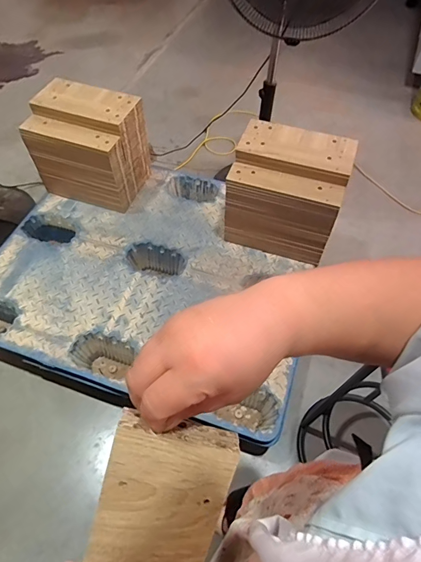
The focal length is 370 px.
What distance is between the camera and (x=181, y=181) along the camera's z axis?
168.8cm

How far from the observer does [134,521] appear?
10.88 inches

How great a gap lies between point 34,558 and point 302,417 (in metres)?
0.894

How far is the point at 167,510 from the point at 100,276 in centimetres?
117.0

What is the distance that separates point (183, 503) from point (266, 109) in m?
1.447

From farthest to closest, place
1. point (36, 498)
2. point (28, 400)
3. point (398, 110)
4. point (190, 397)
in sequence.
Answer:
1. point (398, 110)
2. point (28, 400)
3. point (36, 498)
4. point (190, 397)

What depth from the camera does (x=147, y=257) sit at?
4.887 ft

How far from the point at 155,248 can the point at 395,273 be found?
48.57 inches

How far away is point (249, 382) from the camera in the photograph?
242 millimetres

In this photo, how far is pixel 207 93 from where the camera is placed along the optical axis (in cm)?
217.0

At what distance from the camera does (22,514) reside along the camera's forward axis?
1.120 m

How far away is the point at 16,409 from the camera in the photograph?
50.02 inches

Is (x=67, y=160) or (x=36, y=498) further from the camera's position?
(x=67, y=160)

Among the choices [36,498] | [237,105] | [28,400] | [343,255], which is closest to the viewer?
[36,498]

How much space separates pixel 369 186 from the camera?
5.873ft

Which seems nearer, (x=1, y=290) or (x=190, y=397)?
(x=190, y=397)

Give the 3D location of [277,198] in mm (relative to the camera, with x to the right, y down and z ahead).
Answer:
(220, -272, 1227)

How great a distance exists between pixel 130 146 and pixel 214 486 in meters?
1.342

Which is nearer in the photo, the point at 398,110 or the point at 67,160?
the point at 67,160

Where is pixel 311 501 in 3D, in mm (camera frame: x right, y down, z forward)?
(108, 235, 398)

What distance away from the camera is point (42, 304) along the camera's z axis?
51.27 inches

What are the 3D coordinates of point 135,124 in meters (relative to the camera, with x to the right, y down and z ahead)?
(-0.276, -0.580, 1.382)

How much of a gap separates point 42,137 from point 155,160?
73.7cm
